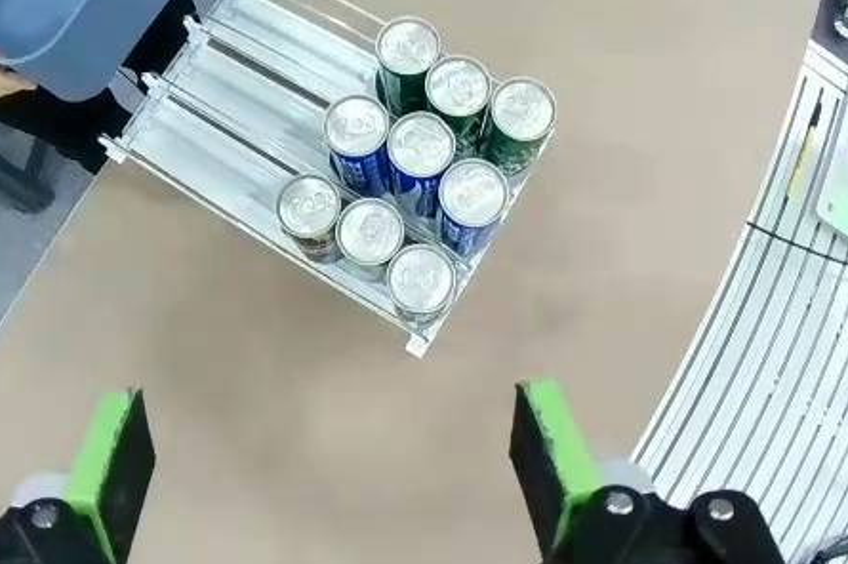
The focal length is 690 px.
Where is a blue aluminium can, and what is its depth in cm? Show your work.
Location: (420, 140)
Endpoints: (391, 166), (448, 166)
Size in pixels = 448 - 391 = 57 px
True size ≈ 4.3 cm
Depth = focal length × true size / size in pixels = 690 × 4.3 / 57 = 52.1 cm
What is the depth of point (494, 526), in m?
0.56
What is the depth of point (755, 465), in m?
0.65
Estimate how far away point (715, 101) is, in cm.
63.7
